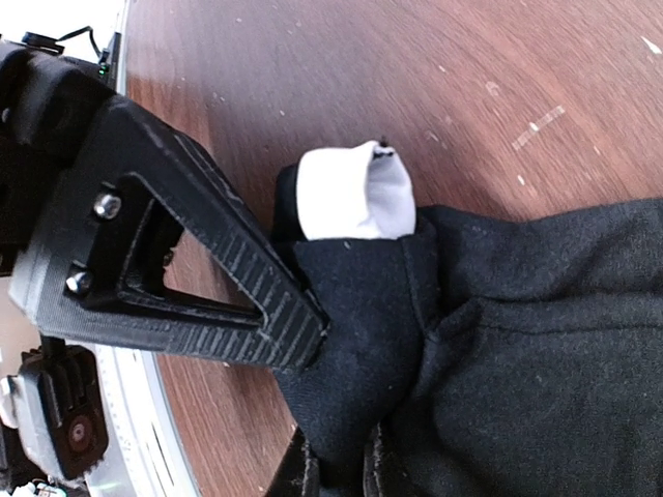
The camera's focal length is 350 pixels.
<question>Does the black fabric at pixel (500, 342) appear on the left or right relative to the tool tip?</question>
<answer>Right.</answer>
<question>Would you say the end effector should go up or down, in its camera view, to point directly at the black fabric at pixel (500, 342)?</question>
<answer>Up.</answer>
